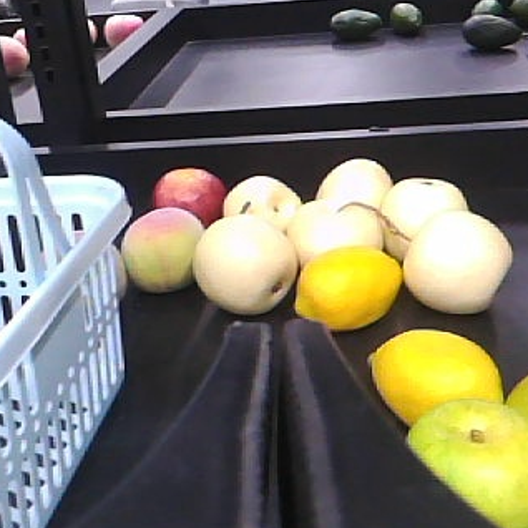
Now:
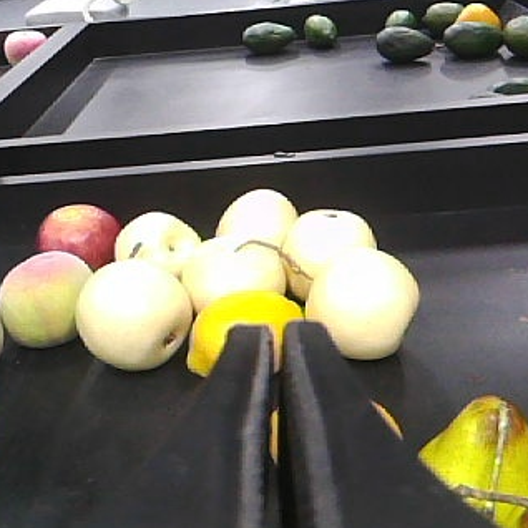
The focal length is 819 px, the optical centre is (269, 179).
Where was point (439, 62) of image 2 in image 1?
[525, 49]
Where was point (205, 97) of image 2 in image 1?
[296, 77]
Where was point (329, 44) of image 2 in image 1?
[415, 31]
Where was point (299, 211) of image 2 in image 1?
[394, 179]
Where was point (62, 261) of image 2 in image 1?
[179, 215]
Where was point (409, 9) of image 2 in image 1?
out of view
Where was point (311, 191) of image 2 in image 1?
[404, 164]
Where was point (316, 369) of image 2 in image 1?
on the gripper
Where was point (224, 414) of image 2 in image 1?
on the gripper
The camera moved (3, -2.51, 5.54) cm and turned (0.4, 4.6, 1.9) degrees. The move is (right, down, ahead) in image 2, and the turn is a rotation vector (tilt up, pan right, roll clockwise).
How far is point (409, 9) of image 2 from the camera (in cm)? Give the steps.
Same point in image 1: out of view, so can't triangulate
Estimated depth ≈ 157.1 cm
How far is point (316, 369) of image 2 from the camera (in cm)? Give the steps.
Same point in image 1: it moves with the camera, so can't triangulate
Estimated depth ≈ 10.0 cm
